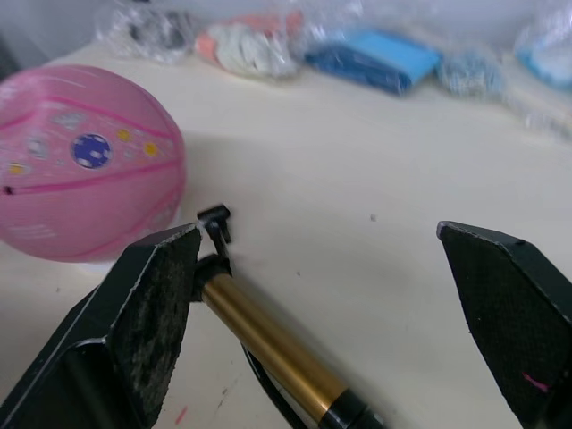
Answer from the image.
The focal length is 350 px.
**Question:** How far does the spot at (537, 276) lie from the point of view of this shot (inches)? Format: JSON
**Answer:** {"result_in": 2.6}

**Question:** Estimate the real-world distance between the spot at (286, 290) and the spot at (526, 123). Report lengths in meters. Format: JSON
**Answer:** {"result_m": 0.398}

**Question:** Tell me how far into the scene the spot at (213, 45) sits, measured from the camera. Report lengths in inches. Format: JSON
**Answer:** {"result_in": 23.6}

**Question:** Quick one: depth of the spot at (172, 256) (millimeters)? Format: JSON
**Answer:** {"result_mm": 80}

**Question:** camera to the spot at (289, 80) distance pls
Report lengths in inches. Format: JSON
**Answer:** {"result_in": 24.0}

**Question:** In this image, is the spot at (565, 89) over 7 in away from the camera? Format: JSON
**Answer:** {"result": true}

